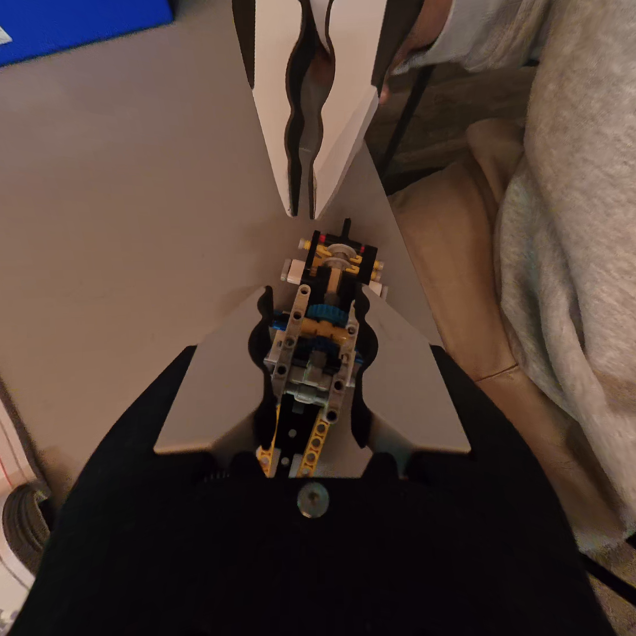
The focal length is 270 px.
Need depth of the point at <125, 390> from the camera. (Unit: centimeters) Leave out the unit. 17.7
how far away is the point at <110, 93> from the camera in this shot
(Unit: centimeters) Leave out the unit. 20.5
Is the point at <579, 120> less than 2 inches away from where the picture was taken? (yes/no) no
